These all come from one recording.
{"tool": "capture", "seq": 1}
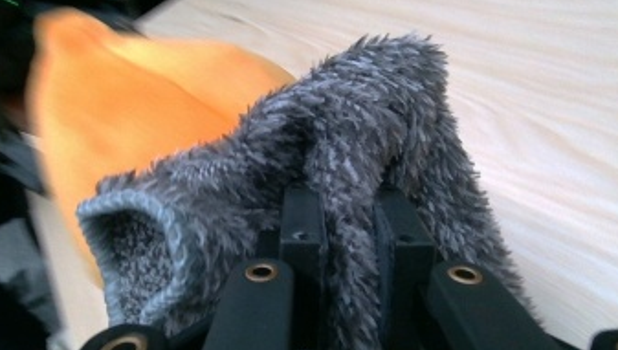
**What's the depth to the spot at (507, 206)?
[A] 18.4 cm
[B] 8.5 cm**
A

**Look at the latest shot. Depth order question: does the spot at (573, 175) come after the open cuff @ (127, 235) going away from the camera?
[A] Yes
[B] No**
A

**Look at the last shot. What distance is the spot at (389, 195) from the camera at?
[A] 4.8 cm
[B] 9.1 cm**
B

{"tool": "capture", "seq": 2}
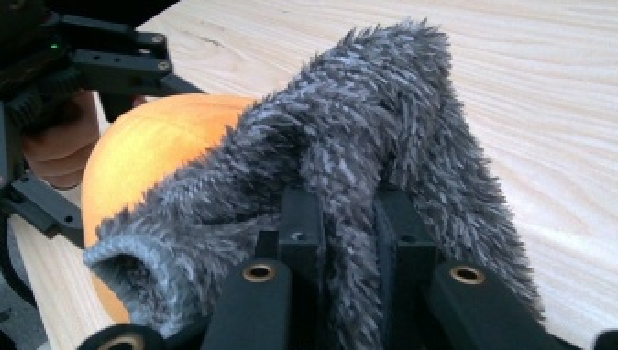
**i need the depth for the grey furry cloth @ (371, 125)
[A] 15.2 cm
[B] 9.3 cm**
B

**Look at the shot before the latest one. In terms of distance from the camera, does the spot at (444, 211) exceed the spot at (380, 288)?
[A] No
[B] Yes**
B

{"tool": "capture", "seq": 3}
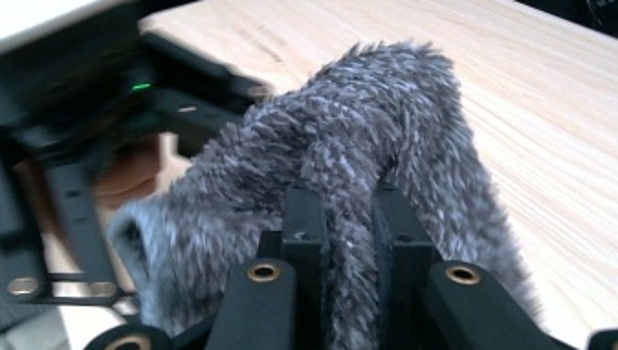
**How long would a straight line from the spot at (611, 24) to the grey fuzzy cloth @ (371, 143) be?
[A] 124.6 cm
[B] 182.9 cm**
B

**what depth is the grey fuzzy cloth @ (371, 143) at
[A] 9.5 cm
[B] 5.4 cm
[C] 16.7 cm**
A

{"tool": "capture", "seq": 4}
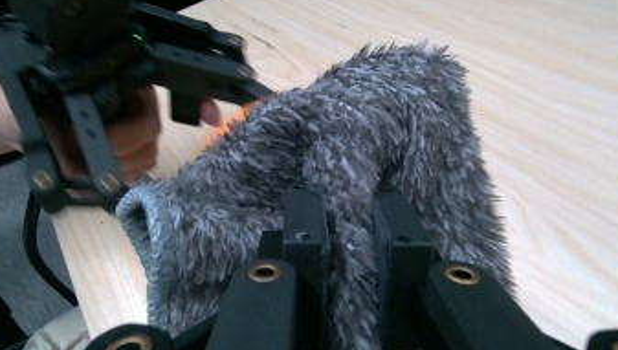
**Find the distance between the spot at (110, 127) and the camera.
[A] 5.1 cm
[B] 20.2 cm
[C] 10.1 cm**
B

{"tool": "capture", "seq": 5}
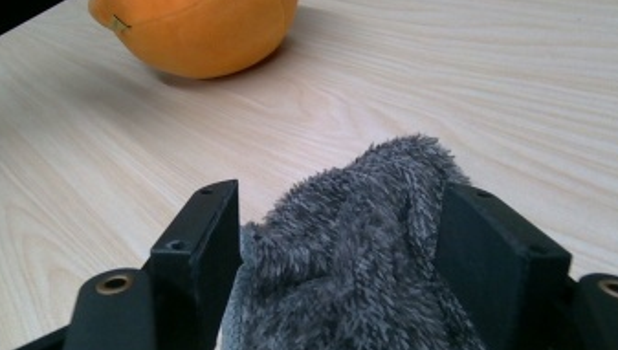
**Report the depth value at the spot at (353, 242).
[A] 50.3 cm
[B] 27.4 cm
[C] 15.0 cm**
C

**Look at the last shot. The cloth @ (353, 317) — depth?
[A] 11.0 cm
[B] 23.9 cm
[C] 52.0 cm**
A

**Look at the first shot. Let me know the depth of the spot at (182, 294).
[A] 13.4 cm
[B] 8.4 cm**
B

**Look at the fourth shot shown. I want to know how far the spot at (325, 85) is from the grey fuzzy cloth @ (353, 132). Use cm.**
1.7 cm

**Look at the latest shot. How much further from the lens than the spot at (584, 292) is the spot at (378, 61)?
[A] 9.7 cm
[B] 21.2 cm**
B

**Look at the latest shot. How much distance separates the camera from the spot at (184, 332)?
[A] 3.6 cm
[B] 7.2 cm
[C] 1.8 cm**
B

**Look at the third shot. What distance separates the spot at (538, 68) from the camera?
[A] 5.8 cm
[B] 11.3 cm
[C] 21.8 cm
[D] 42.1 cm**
D

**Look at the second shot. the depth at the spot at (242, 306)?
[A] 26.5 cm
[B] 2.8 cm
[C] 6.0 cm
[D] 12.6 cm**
C

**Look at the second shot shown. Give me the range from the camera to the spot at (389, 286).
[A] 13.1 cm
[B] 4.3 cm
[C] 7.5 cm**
C

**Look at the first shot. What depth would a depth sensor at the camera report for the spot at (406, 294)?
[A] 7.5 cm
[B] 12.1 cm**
A

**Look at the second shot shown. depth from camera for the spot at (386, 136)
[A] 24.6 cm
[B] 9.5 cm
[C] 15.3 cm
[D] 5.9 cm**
B

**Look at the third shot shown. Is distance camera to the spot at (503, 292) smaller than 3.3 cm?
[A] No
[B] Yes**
A

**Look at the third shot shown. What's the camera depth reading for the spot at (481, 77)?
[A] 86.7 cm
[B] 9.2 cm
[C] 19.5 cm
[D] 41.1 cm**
D

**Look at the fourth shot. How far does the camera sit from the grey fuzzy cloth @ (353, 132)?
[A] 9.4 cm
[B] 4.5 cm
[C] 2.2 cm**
A

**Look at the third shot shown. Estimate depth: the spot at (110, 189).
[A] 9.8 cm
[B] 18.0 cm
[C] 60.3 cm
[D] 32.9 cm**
B

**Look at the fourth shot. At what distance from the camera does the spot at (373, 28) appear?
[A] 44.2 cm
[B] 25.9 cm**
A

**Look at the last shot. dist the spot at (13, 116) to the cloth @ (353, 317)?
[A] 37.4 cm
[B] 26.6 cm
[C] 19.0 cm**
A

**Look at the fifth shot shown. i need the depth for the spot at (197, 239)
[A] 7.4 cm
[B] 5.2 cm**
A

